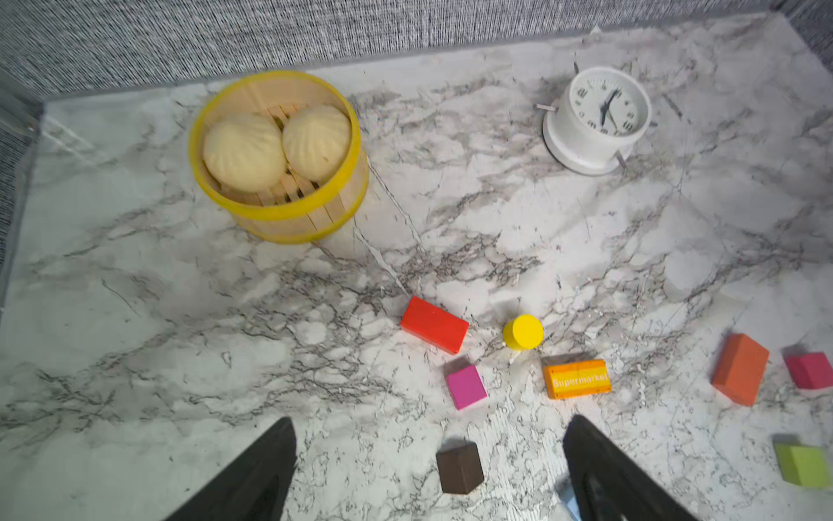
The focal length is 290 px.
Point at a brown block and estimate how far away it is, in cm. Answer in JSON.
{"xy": [458, 462], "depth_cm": 25.0}
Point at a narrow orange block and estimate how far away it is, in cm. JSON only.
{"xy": [579, 378], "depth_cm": 28.0}
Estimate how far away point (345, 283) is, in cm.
31.1
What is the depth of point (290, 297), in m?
0.303
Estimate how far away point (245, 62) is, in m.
0.408
